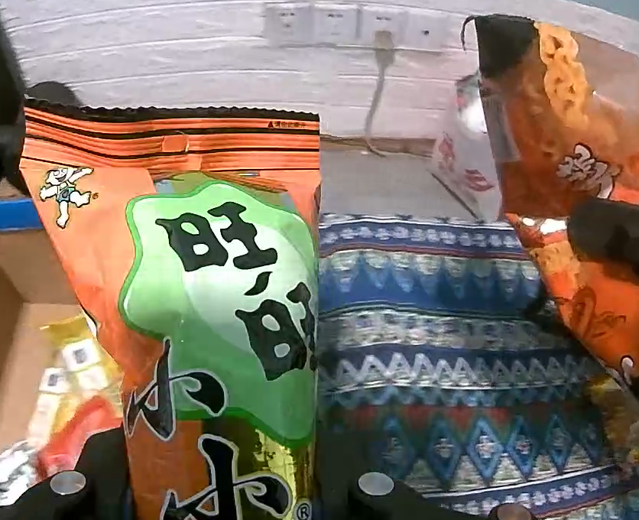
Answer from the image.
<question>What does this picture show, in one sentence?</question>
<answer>Orange snack bags are held up by dark grippers above a blue patterned cloth, with a cardboard box of small packets on the left and a white brick wall with power outlets behind.</answer>
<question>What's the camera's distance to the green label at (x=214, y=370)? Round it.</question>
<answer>8 cm</answer>
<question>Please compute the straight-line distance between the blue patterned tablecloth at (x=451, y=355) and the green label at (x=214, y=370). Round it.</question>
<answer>27 cm</answer>
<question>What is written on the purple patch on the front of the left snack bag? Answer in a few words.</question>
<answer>The patch is green, with Chinese characters.</answer>
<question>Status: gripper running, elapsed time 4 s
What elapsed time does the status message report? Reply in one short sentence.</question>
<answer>The elapsed time is 4 s.</answer>
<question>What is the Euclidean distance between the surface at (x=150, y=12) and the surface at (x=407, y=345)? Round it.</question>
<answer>73 cm</answer>
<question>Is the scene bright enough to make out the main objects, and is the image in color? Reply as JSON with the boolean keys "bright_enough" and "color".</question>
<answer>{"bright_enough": true, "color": true}</answer>
